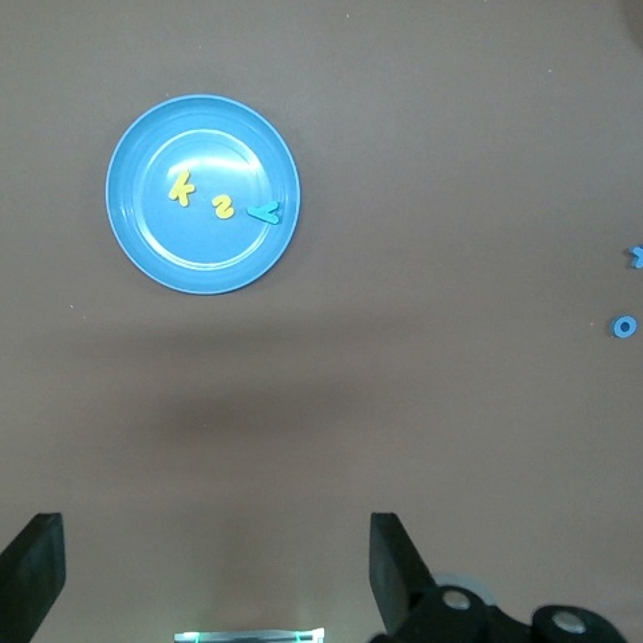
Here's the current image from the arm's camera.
How wide should I open the fingers to get around the blue plate? No need to be exact. -> Approximately 20 cm.
How far does the camera sit from the blue plate? No need to be exact. -> Approximately 55 cm.
